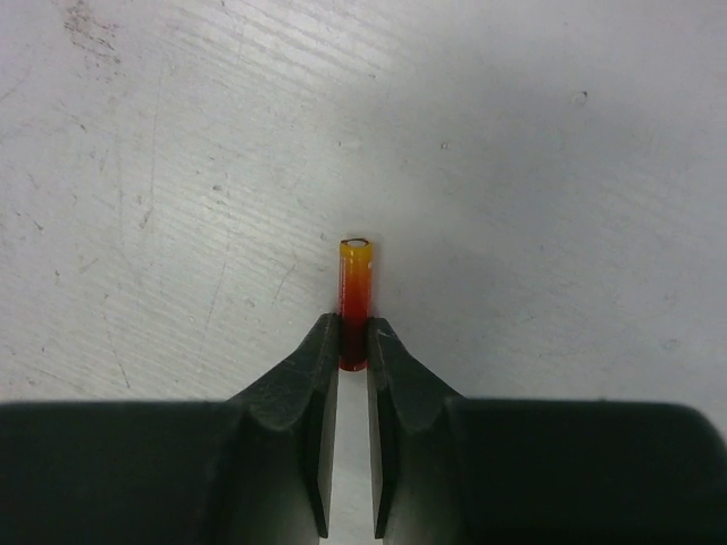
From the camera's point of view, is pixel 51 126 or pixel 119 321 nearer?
pixel 51 126

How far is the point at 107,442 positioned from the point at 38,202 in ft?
0.486

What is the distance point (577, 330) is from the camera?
0.477 ft

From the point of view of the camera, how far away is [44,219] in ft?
0.484

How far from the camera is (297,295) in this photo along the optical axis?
149 mm

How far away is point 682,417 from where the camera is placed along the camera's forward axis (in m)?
0.034

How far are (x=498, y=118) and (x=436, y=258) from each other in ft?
0.146

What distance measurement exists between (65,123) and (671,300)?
0.197m

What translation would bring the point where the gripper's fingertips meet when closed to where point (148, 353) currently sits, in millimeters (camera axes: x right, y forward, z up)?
(-75, 13, -11)

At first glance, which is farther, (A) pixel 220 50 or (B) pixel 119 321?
(B) pixel 119 321

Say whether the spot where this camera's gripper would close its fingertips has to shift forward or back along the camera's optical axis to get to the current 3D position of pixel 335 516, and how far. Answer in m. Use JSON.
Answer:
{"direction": "forward", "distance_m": 0.033}

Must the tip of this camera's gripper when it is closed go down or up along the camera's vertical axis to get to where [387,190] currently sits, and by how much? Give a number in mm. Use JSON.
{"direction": "up", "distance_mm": 43}

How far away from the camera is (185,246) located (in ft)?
0.481

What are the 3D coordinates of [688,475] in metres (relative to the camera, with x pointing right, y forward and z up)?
(0.023, 0.031, -0.014)

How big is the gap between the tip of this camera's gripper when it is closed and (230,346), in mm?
45

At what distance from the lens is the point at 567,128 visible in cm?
12.5

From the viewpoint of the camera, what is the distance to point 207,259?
0.148 metres

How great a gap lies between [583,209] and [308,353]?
3.58 inches

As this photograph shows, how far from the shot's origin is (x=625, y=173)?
128 millimetres

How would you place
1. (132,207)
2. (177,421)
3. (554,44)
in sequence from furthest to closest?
1. (132,207)
2. (554,44)
3. (177,421)

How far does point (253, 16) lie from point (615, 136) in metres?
0.106

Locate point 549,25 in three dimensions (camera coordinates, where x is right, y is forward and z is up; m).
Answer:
(0.050, 0.117, 0.065)

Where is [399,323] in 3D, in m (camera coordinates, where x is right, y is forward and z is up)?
(0.013, 0.150, -0.017)

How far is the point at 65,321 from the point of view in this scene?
16.1cm

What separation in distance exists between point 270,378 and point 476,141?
0.087 meters

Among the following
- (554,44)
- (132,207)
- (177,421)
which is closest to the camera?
(177,421)

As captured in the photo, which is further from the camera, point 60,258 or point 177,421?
point 60,258
